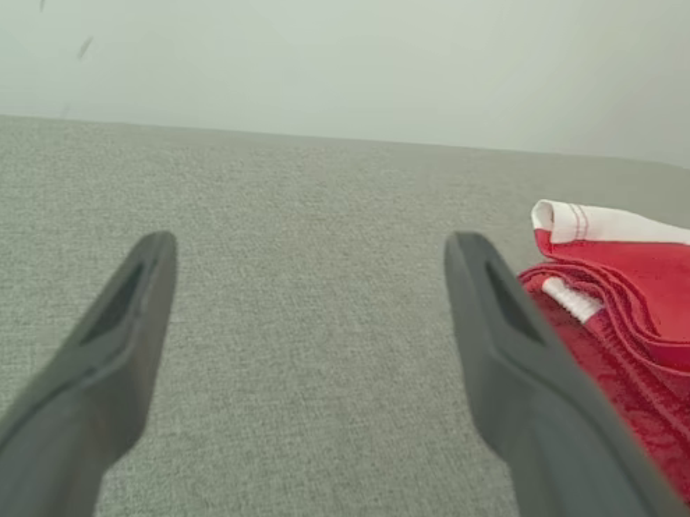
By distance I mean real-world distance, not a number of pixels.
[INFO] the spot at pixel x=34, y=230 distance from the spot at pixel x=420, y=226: 208 mm
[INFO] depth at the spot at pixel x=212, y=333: 274 mm
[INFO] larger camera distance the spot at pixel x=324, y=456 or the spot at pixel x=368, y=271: the spot at pixel x=368, y=271
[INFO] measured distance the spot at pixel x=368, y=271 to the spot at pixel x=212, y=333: 98 mm
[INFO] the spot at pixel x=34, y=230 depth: 299 mm
